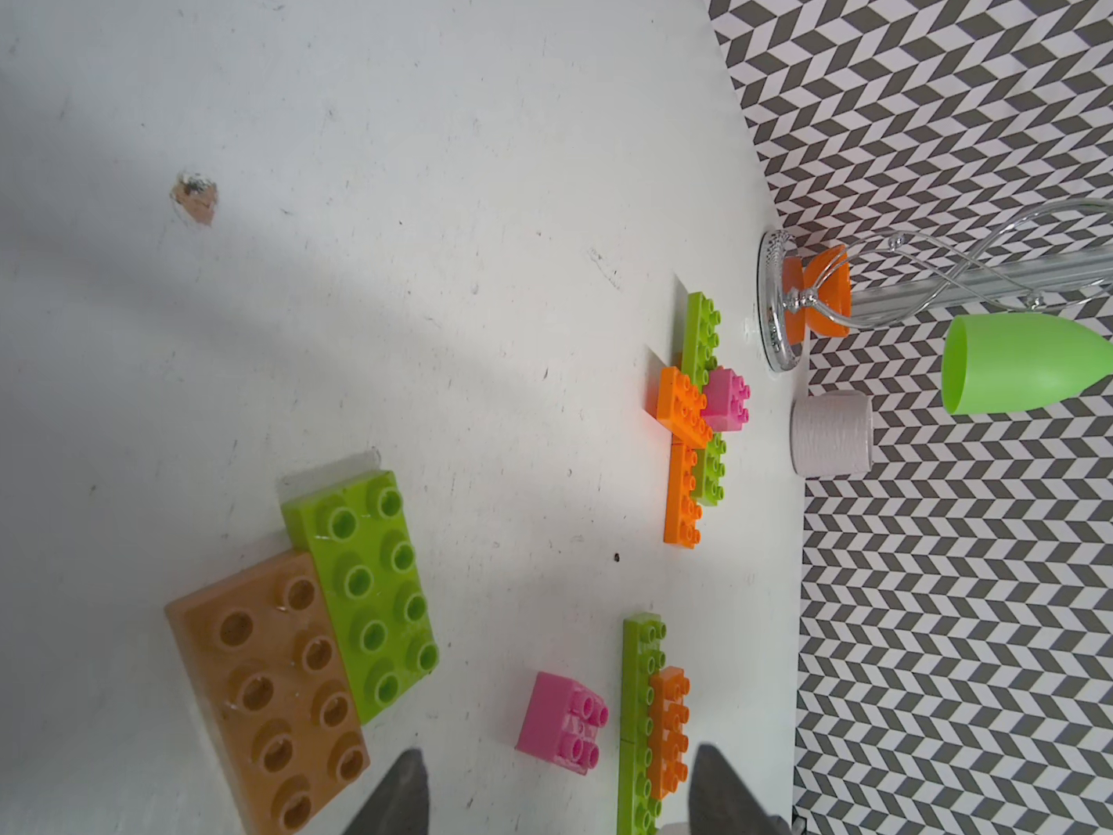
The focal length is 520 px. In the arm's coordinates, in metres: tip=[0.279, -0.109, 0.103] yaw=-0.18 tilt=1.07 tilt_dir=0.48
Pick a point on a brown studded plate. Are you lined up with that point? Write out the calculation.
Brown studded plate: at (270, 688)
Where the gripper would land if lowered straight down: (296, 680)
Gap right in the picture ≈ -0.007 m
Gap up in the picture ≈ 0.001 m
Picture right, in the arm's axes = (cos(yaw), sin(yaw)) = (cos(-0.18), sin(-0.18)) = (0.984, -0.179)
Picture up, in the arm's axes = (-sin(yaw), cos(yaw)) = (0.179, 0.984)
Move = gap right × picture right + gap up × picture up = -0.007 × (0.984, -0.179) + 0.001 × (0.179, 0.984) = (-0.007, 0.002) m
Target = tip + move = (0.279, -0.109) + (-0.007, 0.002) = (0.272, -0.107) m
Length of the move = √((-0.007)² + 0.002²) = 0.007 m
Lined up (within 0.02 m)? 0.007 < 0.02, so yes
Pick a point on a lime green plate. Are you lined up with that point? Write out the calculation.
Lime green plate: at (375, 591)
Where the gripper would land if lowered straight down: (296, 680)
Gap right in the picture ≈ 0.025 m
Gap up in the picture ≈ 0.019 m
Picture right, in the arm's axes = (cos(yaw), sin(yaw)) = (cos(-0.18), sin(-0.18)) = (0.984, -0.179)
Picture up, in the arm's axes = (-sin(yaw), cos(yaw)) = (0.179, 0.984)
Move = gap right × picture right + gap up × picture up = 0.025 × (0.984, -0.179) + 0.019 × (0.179, 0.984) = (0.028, 0.014) m
Target = tip + move = (0.279, -0.109) + (0.028, 0.014) = (0.307, -0.095) m
Length of the move = √(0.028² + 0.014²) = 0.031 m
Lined up (within 0.02 m)? 0.031 ≥ 0.02, so no
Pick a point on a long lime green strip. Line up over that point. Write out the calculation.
Long lime green strip: at (635, 672)
Where the gripper would land if lowered straight down: (296, 680)
Gap right in the picture ≈ 0.206 m
Gap up in the picture ≈ -0.044 m
Picture right, in the arm's axes = (cos(yaw), sin(yaw)) = (cos(-0.18), sin(-0.18)) = (0.984, -0.179)
Picture up, in the arm's axes = (-sin(yaw), cos(yaw)) = (0.179, 0.984)
Move = gap right × picture right + gap up × picture up = 0.206 × (0.984, -0.179) + (-0.044) × (0.179, 0.984) = (0.195, -0.080) m
Target = tip + move = (0.279, -0.109) + (0.195, -0.080) = (0.474, -0.189) m
Length of the move = √(0.195² + (-0.080)²) = 0.211 m
Lined up already (within 0.02 m)? 0.211 ≥ 0.02, so no
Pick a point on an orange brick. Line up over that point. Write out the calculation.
Orange brick: at (668, 730)
Where the gripper would land if lowered straight down: (296, 680)
Gap right in the picture ≈ 0.225 m
Gap up in the picture ≈ -0.077 m
Picture right, in the arm's axes = (cos(yaw), sin(yaw)) = (cos(-0.18), sin(-0.18)) = (0.984, -0.179)
Picture up, in the arm's axes = (-sin(yaw), cos(yaw)) = (0.179, 0.984)
Move = gap right × picture right + gap up × picture up = 0.225 × (0.984, -0.179) + (-0.077) × (0.179, 0.984) = (0.208, -0.116) m
Target = tip + move = (0.279, -0.109) + (0.208, -0.116) = (0.487, -0.225) m
Length of the move = √(0.208² + (-0.116)²) = 0.238 m
Lined up already (within 0.02 m)? 0.238 ≥ 0.02, so no
